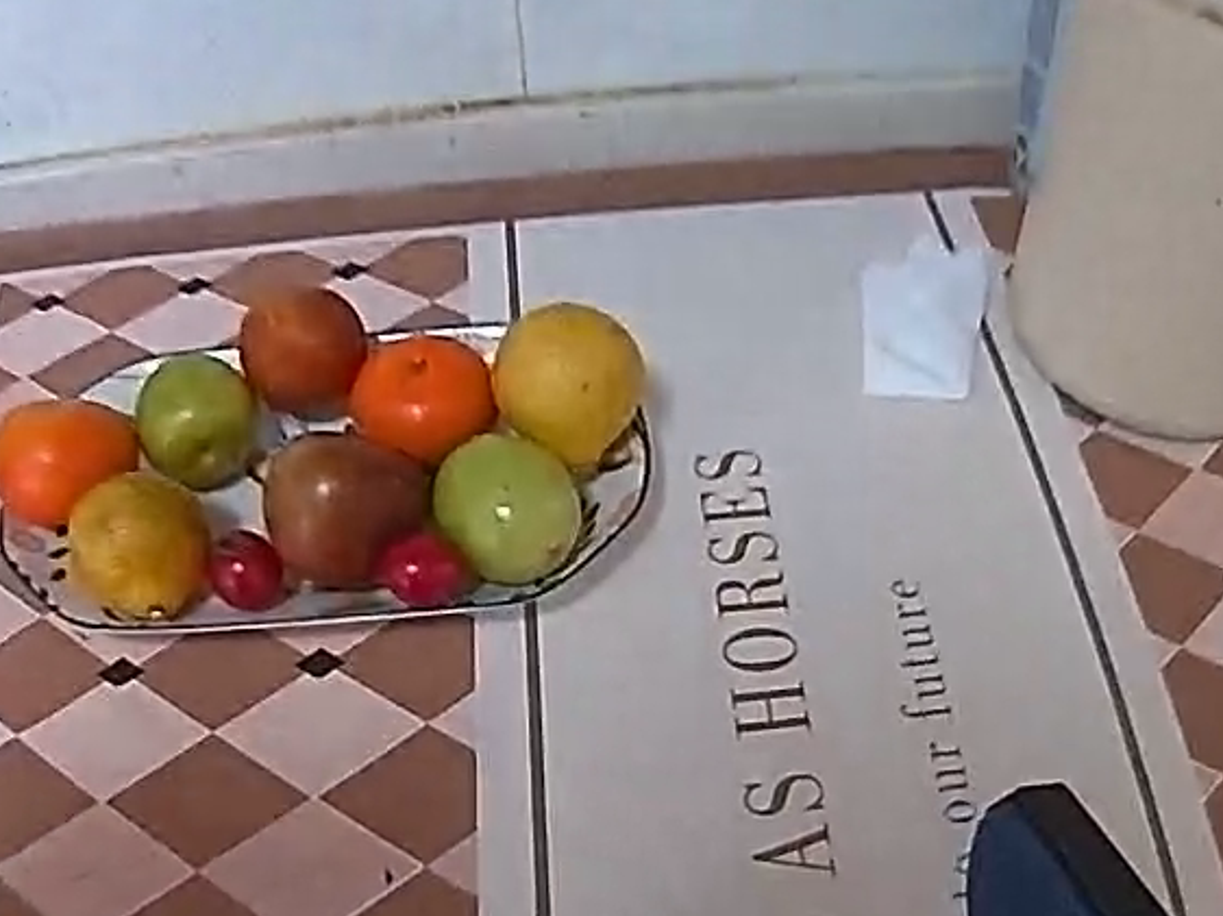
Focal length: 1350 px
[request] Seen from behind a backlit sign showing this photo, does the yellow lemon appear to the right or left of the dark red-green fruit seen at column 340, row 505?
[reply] left
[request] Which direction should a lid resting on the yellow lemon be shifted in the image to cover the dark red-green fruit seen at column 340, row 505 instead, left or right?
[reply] left
